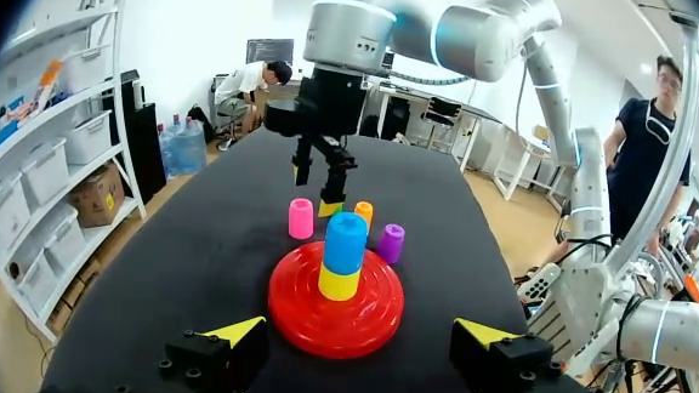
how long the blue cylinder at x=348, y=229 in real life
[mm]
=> 66 mm.
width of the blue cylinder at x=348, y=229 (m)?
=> 0.038 m.
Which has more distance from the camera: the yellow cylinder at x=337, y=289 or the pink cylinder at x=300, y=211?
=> The pink cylinder.
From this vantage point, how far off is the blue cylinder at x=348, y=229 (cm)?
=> 24.2 cm.
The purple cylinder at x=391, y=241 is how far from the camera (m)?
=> 0.368 m.
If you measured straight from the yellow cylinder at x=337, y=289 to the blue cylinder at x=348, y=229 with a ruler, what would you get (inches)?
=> 3.1 in.
